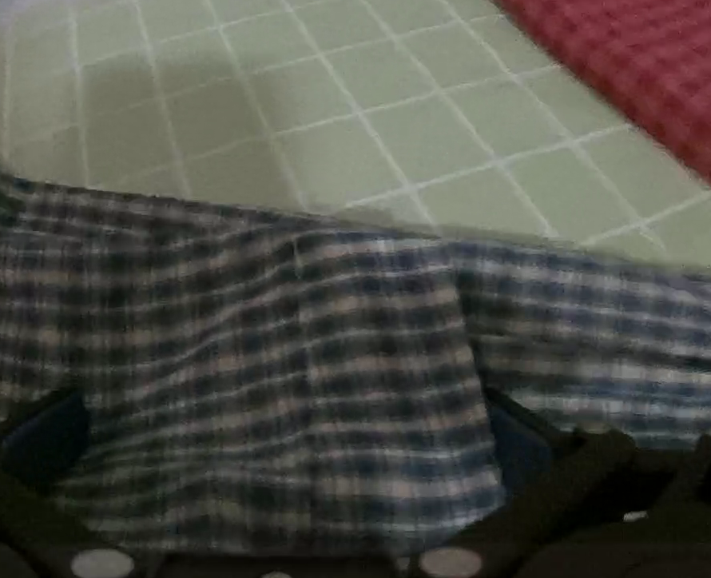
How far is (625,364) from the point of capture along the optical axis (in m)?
0.155

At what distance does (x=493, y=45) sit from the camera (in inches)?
10.18

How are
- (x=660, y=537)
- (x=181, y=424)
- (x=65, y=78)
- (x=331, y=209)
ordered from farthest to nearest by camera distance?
(x=65, y=78) → (x=331, y=209) → (x=181, y=424) → (x=660, y=537)

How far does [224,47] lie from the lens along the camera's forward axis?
0.255 meters

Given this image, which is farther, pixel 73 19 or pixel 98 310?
pixel 73 19

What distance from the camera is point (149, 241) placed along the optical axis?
0.589 ft

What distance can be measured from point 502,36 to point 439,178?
0.106m

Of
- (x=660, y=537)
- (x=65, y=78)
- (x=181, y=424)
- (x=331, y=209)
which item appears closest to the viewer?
(x=660, y=537)

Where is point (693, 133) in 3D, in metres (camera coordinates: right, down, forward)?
(0.139, -0.060, 0.207)

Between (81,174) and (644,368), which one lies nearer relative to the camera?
(644,368)

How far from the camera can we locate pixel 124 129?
225 millimetres

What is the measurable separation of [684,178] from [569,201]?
5.8cm

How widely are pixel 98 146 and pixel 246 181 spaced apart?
0.223 feet

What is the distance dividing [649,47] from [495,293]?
15.6cm

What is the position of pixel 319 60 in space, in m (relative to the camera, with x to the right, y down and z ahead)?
(-0.015, -0.100, 0.249)

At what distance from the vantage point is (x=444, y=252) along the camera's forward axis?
6.77 inches

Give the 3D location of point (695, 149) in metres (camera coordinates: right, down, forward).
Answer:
(0.140, -0.053, 0.210)

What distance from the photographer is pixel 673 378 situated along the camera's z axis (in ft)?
0.493

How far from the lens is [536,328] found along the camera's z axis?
164 mm

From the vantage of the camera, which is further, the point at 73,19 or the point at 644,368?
the point at 73,19

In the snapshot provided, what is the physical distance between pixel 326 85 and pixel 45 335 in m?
0.152

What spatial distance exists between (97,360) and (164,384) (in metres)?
0.022

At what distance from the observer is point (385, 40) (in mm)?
259
